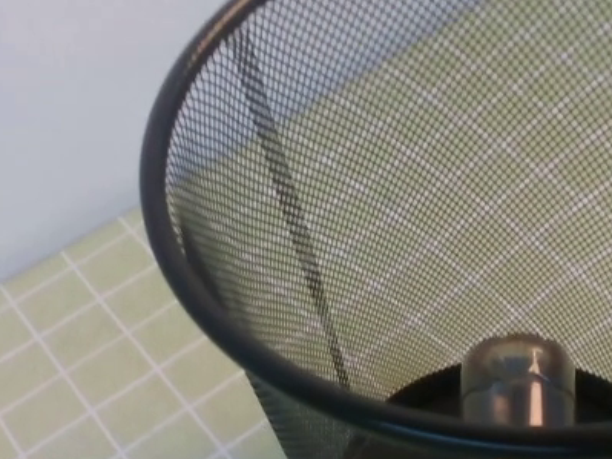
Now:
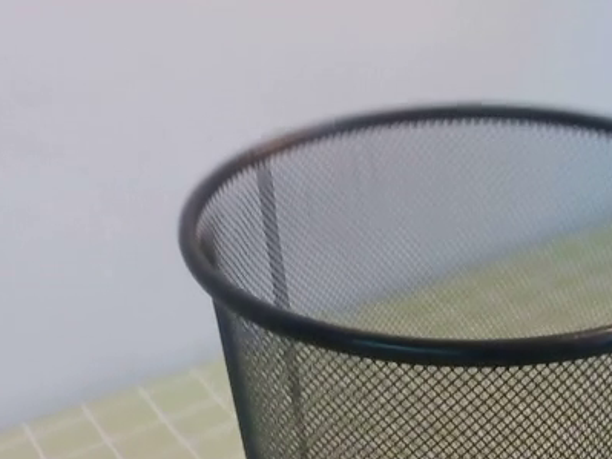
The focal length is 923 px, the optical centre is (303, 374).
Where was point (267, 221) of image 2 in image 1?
[249, 102]
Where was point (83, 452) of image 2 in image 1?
[74, 317]
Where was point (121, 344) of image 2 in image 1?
[90, 176]
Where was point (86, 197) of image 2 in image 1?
[4, 10]
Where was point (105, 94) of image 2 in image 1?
out of view
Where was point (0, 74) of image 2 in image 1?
out of view
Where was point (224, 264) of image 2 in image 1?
[202, 193]
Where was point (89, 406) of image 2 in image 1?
[69, 252]
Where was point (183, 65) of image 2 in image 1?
out of view
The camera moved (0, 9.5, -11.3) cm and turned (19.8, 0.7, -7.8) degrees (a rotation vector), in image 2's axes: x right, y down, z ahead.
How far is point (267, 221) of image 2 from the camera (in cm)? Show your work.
In image 1: (249, 102)
Lens distortion: small
Without the rotation = (249, 102) rotated by (-19.8, -0.7, 7.8) degrees = (255, 422)
Parallax in y = 422 − 221 = 201 px
Pixels from centre = 422 − 374 = 48 px
Depth = (focal length × move down − pixels from centre × move ahead) ÷ parallax = (923 × 9.5 − 48 × (-11.3)) ÷ 201 = (8768.5 − (-542.4)) ÷ 201 = 9310.9 ÷ 201 = 46.3 cm
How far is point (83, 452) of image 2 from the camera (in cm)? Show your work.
In image 1: (74, 317)
Lens distortion: small
Without the rotation = (74, 317) rotated by (-19.8, -0.7, 7.8) degrees = (42, 609)
Parallax in y = 609 − 452 = 157 px
Pixels from centre = 609 − 374 = 235 px
Depth = (focal length × move down − pixels from centre × move ahead) ÷ parallax = (923 × 9.5 − 235 × (-11.3)) ÷ 157 = (8768.5 − (-2655.5)) ÷ 157 = 11424 ÷ 157 = 72.8 cm
